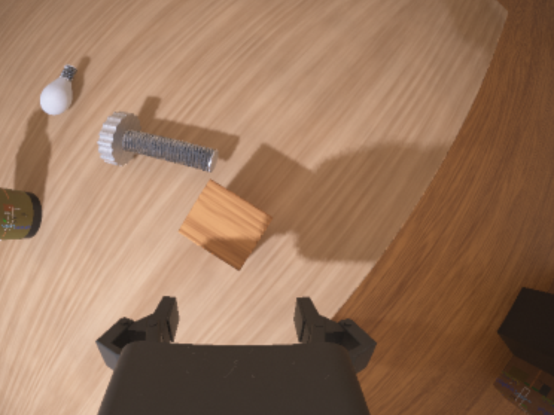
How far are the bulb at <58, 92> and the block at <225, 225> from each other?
230 mm
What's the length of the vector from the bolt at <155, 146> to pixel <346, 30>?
231 mm
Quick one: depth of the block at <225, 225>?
176 mm
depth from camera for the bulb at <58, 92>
209 mm
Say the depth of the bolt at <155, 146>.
207 mm
